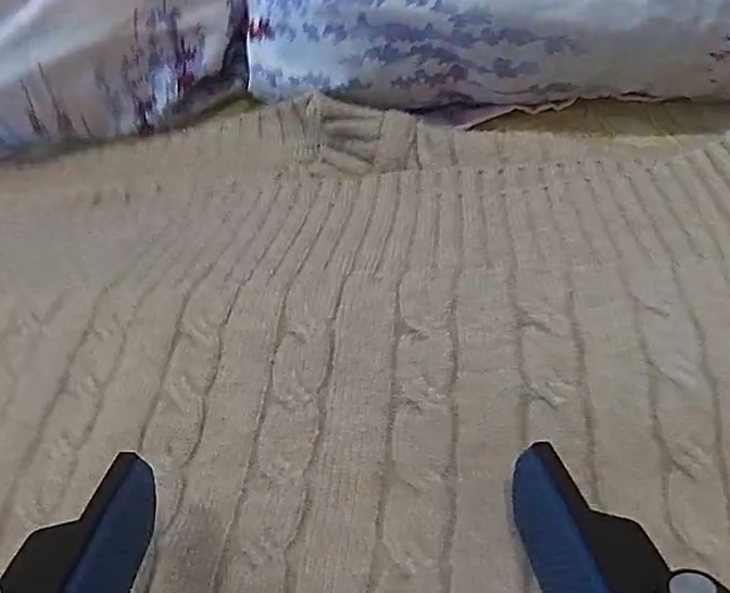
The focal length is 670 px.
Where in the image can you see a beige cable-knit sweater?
[392, 431]

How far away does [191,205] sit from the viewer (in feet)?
0.740

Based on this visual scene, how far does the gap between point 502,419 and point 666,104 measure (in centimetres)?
15.9

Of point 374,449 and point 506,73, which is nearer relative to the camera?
point 374,449

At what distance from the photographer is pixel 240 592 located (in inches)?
4.47

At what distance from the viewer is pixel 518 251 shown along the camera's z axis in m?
0.173

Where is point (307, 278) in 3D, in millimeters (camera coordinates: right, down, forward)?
(-15, -5, 178)

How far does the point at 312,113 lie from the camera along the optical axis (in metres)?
0.235

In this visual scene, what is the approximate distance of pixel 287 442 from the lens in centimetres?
13.7

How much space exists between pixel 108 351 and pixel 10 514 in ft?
0.169

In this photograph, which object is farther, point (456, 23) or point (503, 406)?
point (456, 23)

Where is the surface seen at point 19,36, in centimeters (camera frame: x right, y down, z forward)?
(-14.4, -10.9, 23.8)

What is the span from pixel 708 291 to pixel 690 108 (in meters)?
0.109

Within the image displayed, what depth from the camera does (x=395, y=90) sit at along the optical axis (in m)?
0.230

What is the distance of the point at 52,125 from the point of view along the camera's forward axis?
0.887 feet

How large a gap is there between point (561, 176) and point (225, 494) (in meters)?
0.135

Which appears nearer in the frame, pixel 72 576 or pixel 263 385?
pixel 72 576

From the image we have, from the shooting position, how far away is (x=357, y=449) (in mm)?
134
